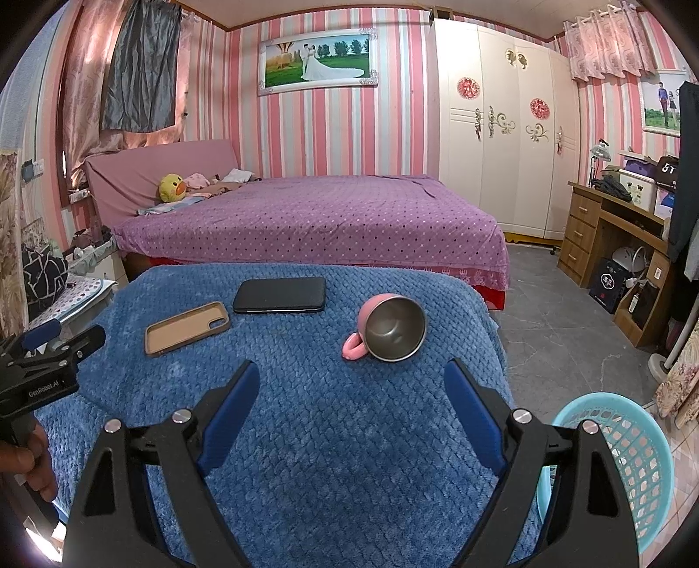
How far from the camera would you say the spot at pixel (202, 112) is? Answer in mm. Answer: 2066 mm, roughly.
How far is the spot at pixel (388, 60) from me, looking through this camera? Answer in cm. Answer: Estimated at 206.0 cm.
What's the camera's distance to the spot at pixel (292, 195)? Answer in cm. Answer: About 147.9 cm from the camera.
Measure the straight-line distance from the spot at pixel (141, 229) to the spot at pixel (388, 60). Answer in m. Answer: 2.745 m
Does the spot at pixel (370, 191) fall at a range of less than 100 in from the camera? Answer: yes
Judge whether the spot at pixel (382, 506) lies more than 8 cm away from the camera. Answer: yes
